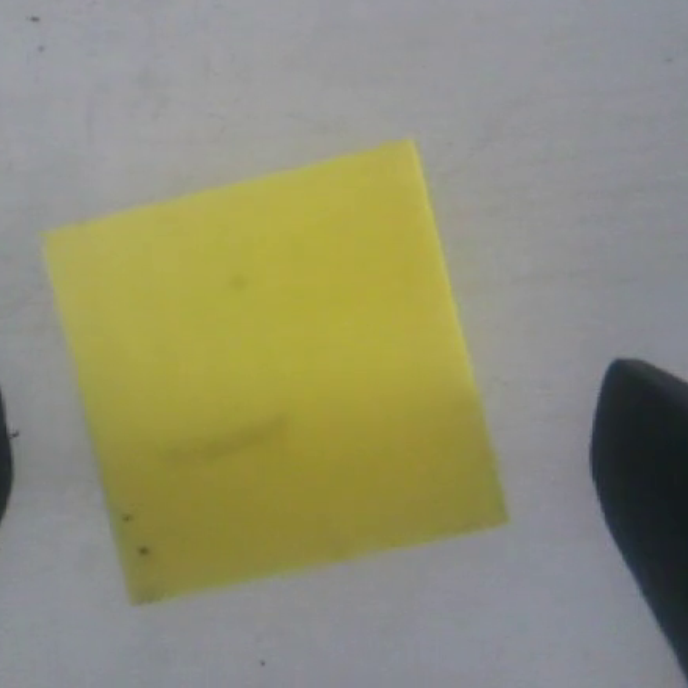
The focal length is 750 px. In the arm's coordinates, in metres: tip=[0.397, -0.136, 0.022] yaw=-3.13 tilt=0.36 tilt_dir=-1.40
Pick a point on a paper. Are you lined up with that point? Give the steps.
Paper: at (284, 409)
Going straight down, the gripper lands at: (291, 454)
Error right in the picture: about -0.001 m
Error up in the picture: about 0.009 m
Picture right, in the arm's axes = (cos(yaw), sin(yaw)) = (cos(-3.13), sin(-3.13)) = (-1.000, -0.012)
Picture up, in the arm's axes = (-sin(yaw), cos(yaw)) = (0.012, -1.000)
Move = error right * picture right + error up * picture up = -0.001 * (-1.000, -0.012) + 0.009 * (0.012, -1.000) = (0.001, -0.009) m
Target = tip + move = (0.397, -0.136) + (0.001, -0.009) = (0.398, -0.145) m
Distance to move = sqrt(0.001^2 + (-0.009)^2) = 0.009 m
Lined up (within 0.02 m)? 0.009 < 0.02, so yes
